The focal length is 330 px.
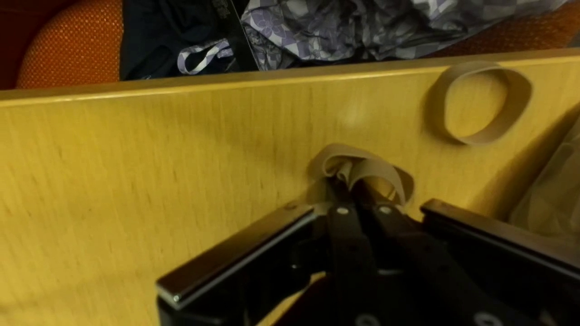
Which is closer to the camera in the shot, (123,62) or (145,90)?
(145,90)

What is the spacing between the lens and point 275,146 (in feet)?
0.52

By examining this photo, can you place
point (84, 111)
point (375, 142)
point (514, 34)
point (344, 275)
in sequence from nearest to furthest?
point (344, 275) → point (84, 111) → point (375, 142) → point (514, 34)

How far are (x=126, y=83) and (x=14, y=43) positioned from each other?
34.3 cm

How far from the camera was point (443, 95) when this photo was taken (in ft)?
0.50

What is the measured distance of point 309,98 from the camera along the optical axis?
0.498 feet

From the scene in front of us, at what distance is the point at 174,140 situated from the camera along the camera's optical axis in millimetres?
152

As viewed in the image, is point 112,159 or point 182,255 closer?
point 112,159

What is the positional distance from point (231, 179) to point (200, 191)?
16mm

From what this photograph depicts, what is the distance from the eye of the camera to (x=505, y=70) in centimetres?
15.5

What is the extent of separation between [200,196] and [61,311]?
0.344 ft

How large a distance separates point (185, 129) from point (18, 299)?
132mm

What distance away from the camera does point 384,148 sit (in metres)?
0.17

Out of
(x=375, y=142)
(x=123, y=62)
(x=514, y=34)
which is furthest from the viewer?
(x=123, y=62)

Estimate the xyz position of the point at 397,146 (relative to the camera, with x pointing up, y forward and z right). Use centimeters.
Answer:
(0.9, 16.7, 5.4)

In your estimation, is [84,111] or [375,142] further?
[375,142]

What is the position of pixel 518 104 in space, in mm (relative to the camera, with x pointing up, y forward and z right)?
(28, 158, 109)

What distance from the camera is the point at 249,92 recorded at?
0.483 feet

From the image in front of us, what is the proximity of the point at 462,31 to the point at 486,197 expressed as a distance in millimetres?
112

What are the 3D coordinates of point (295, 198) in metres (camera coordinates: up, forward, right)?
(-0.018, 0.172, 0.003)

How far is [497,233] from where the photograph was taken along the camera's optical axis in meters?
0.11

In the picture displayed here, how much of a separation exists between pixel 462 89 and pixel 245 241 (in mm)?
126

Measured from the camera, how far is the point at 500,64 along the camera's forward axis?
156 mm
